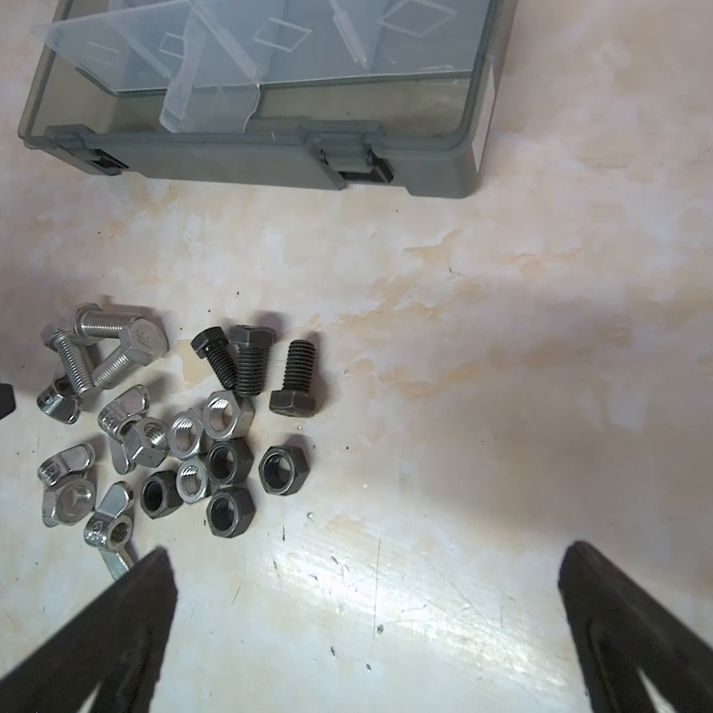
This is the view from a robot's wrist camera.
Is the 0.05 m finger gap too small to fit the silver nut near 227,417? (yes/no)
No

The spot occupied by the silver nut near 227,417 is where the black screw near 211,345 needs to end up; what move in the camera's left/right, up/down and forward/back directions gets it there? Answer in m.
Right: 0.007 m / down: 0.037 m / forward: 0.003 m

